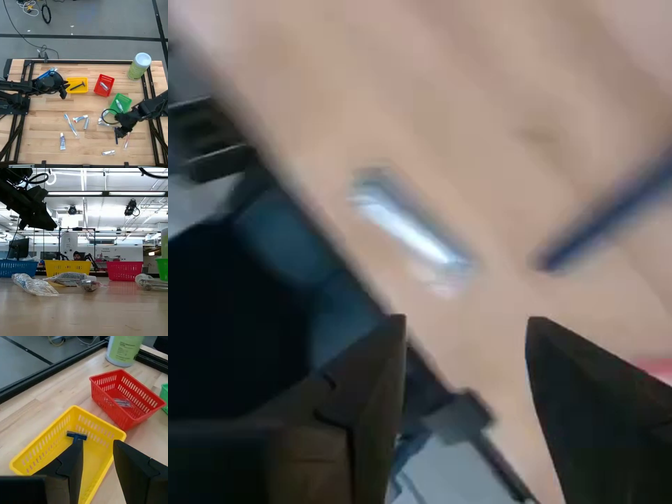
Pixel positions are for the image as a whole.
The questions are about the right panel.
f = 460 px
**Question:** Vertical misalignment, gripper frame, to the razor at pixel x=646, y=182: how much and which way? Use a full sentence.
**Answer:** In tool coordinates, the vertical delta from the gripper's pointing axis to the razor at pixel x=646, y=182 is 23 millimeters up.

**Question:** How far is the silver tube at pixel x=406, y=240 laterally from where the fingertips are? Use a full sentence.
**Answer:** I need to move sideways to line up with the silver tube at pixel x=406, y=240, and the move is 24 millimeters left.

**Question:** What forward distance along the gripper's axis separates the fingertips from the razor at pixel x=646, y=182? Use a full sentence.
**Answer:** For the fingertips to be even with the razor at pixel x=646, y=182, the arm must advance 64 millimeters.

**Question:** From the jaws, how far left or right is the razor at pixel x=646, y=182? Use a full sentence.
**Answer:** In the left-right direction, the razor at pixel x=646, y=182 is displaced from the claw by 65 millimeters right.

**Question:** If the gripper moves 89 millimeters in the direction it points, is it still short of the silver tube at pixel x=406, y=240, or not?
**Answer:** Yes.

